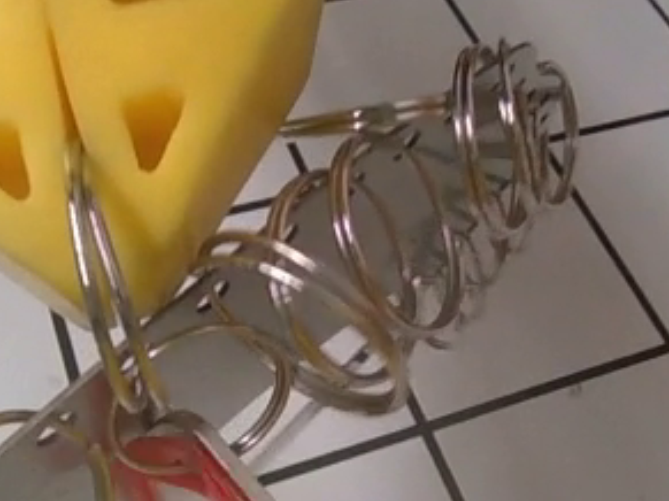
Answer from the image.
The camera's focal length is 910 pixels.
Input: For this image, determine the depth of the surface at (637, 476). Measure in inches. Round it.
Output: It's about 12 in away.
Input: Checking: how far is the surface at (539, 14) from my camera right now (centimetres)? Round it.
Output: That's 42 cm.
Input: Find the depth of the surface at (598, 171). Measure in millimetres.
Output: 368 mm from the camera.
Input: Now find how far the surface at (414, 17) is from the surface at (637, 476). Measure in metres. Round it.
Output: About 0.22 m.
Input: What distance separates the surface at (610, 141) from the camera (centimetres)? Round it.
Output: 38 cm.
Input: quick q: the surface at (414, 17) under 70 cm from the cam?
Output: yes
